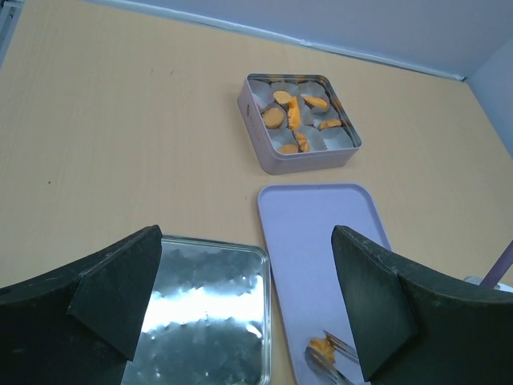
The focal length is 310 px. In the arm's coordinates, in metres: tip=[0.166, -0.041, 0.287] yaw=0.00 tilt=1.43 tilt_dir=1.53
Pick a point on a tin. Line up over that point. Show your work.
Tin: pixel (296, 163)
Going straight down, the gripper lands at: (186, 322)
Gap right in the image ≈ 0.150 m
Gap up in the image ≈ 0.249 m
Image right, in the arm's axes = (cos(yaw), sin(yaw)) = (cos(0.00), sin(0.00)) = (1.000, 0.000)
Image up, in the arm's axes = (-sin(yaw), cos(yaw)) = (0.000, 1.000)
Move = gap right · image right + gap up · image up = 0.150 · (1.000, 0.000) + 0.249 · (0.000, 1.000) = (0.150, 0.249) m
New position = tip + move = (0.166, -0.041) + (0.150, 0.249) = (0.316, 0.208) m
Length of the move = √(0.150² + 0.249²) = 0.291 m
Lined up before moving (within 0.02 m)? 0.291 ≥ 0.02, so no
